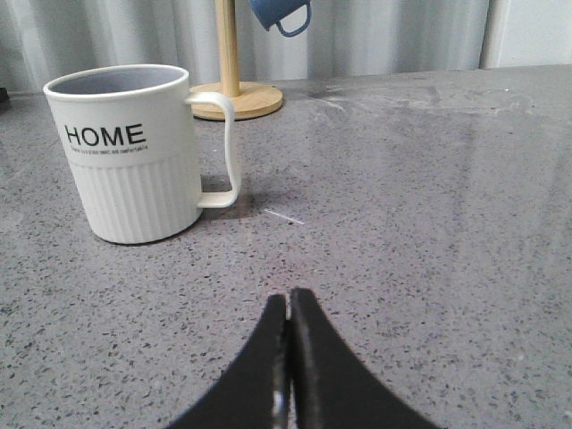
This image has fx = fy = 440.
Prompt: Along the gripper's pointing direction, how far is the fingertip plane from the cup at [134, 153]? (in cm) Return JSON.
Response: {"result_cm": 14.1}

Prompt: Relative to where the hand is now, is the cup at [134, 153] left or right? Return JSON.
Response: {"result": "left"}

